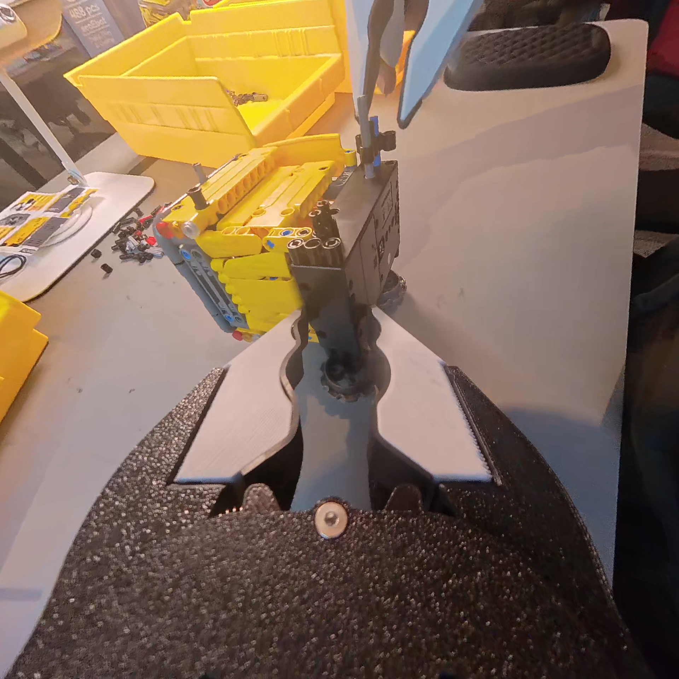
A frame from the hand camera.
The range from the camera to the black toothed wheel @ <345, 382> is 161 mm.
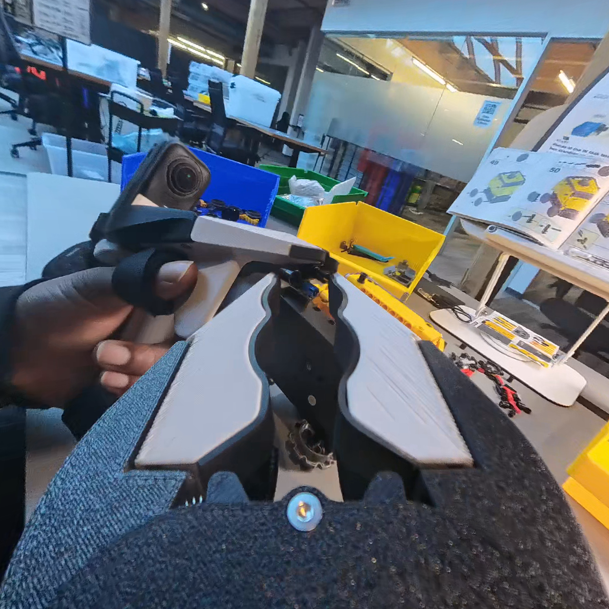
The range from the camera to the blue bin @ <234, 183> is 713 mm.
